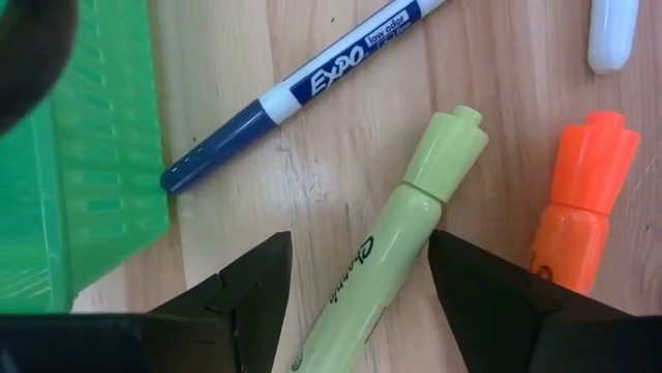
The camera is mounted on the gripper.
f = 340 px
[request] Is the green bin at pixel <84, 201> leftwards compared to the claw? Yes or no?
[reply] Yes
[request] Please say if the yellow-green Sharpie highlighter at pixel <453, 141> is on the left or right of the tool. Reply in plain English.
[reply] Relative to the gripper, the yellow-green Sharpie highlighter at pixel <453, 141> is on the right.
